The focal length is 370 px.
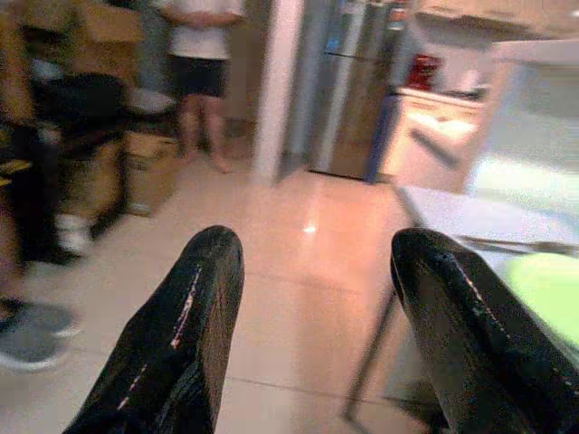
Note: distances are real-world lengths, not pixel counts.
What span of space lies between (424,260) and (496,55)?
0.891 metres

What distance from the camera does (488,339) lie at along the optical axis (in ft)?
0.200

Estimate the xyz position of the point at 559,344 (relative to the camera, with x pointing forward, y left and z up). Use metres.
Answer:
(0.358, -0.263, -0.129)

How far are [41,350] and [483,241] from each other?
1075mm

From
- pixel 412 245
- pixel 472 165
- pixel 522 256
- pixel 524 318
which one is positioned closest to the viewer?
pixel 524 318

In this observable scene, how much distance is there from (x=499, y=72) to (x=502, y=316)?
0.854 metres

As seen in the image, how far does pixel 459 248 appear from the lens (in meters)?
0.080

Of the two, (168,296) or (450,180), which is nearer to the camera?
(168,296)

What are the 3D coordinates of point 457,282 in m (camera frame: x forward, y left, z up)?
(0.070, -0.032, -0.013)

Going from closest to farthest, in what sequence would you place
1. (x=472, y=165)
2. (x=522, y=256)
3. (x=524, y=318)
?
(x=524, y=318)
(x=522, y=256)
(x=472, y=165)

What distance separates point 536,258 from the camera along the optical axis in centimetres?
50.9

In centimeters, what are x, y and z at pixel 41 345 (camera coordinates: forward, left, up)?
(97.0, 65.8, -35.2)

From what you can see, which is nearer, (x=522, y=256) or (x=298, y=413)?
(x=522, y=256)

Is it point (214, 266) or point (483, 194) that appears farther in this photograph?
point (483, 194)

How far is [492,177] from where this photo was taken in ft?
2.528

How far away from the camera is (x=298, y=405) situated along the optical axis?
94.5 cm

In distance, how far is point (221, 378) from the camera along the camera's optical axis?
0.246 feet

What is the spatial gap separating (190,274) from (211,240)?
16 millimetres

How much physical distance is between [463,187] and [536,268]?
0.348m

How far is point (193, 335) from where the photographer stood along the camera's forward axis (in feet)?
0.201

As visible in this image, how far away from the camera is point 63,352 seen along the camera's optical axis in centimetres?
97.9

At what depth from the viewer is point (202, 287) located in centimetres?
7.0

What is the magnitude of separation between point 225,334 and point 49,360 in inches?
43.91
